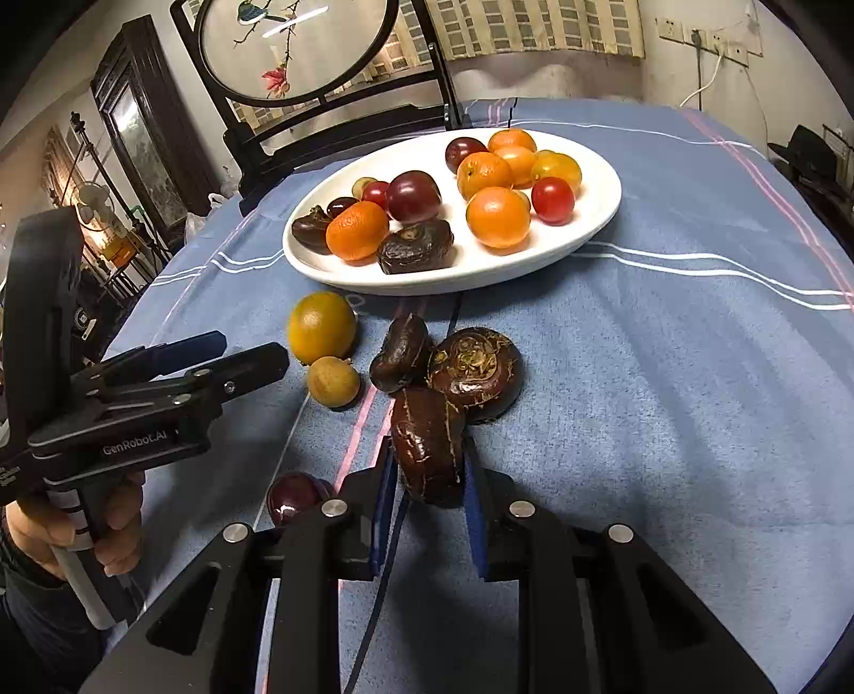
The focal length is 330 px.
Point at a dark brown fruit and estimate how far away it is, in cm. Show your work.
Position in the image: (475, 367)
Opposite edges: (445, 339), (512, 403)
Span in pixels = sqrt((512 - 445)^2 + (403 - 339)^2) = 93 px
Real span: about 3.9 cm
Distance from the camera = focal length * real span / span in pixels = 330 * 3.9 / 93 = 13.8 cm
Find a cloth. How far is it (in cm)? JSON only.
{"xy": [686, 403], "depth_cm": 11.0}
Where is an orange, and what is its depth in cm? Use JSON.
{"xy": [357, 232], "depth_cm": 19.2}
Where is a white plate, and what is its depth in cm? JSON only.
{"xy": [475, 266], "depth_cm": 14.0}
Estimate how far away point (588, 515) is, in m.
0.101
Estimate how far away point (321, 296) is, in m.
0.167
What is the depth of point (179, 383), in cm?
9.7
